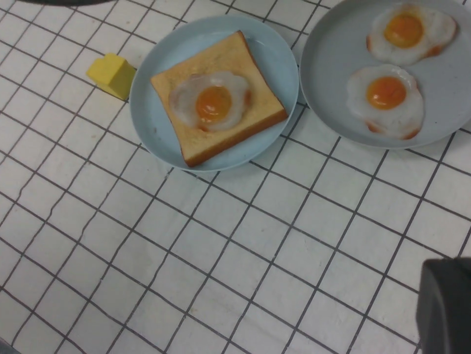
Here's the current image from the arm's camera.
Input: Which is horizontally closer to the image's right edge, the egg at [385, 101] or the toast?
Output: the egg
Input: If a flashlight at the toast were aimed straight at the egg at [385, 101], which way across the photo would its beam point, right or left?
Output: right
